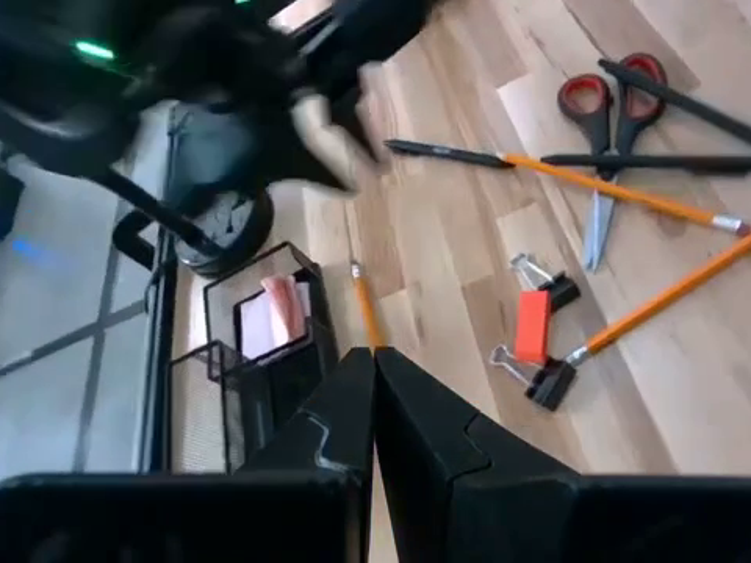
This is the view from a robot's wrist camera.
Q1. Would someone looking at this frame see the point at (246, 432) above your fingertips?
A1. No

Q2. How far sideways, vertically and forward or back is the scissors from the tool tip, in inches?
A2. Right 9.1 in / up 2.0 in / forward 12.8 in

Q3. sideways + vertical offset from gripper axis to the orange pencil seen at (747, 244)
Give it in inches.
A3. Right 9.9 in / down 1.1 in

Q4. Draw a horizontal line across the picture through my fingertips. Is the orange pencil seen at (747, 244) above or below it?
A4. Above

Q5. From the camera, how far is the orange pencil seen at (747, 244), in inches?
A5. 12.5 in

